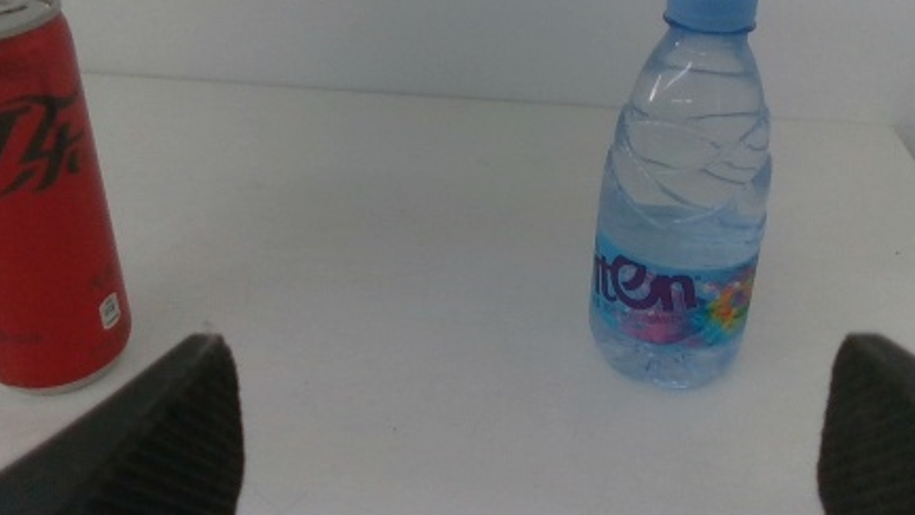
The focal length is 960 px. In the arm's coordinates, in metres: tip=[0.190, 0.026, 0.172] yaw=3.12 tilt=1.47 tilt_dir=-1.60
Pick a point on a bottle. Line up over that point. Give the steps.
Bottle: at (687, 160)
Going straight down, the gripper lands: below the image
Error right in the image ≈ 0.071 m
Error up in the image ≈ 0.217 m
Image right, in the arm's axes = (cos(yaw), sin(yaw)) = (cos(3.12), sin(3.12)) = (-1.000, 0.022)
Image up, in the arm's axes = (-sin(yaw), cos(yaw)) = (-0.022, -1.000)
Move = error right × image right + error up × image up = 0.071 × (-1.000, 0.022) + 0.217 × (-0.022, -1.000) = (-0.076, -0.215) m
New position = tip + move = (0.190, 0.026) + (-0.076, -0.215) = (0.114, -0.189) m
Length of the move = √((-0.076)² + (-0.215)²) = 0.228 m
Lined up already (within 0.02 m)? 0.228 ≥ 0.02, so no
